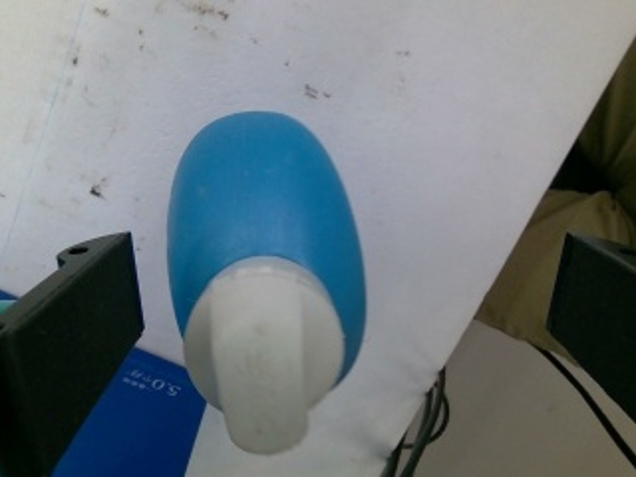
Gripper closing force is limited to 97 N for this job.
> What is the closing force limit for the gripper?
97 N
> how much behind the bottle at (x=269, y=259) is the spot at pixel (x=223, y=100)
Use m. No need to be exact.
0.16
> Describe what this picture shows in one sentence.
A blue bottle with a white top is on a marked white surface between two black gripper fingers, with dark cables off the surface's edge.
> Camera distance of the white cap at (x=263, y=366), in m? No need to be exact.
0.08
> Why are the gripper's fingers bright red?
They aren't red; they're black.
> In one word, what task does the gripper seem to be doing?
Grasping
